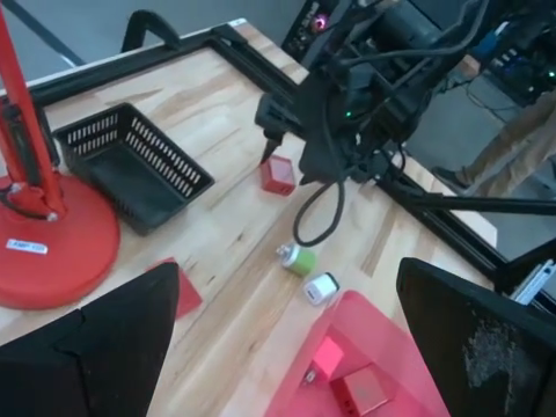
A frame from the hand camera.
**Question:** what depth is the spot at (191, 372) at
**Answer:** roughly 372 millimeters

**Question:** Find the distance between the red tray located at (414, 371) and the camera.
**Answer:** roughly 469 millimeters

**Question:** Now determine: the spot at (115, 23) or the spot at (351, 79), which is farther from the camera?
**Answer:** the spot at (115, 23)

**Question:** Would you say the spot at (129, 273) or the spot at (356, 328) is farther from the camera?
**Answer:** the spot at (356, 328)

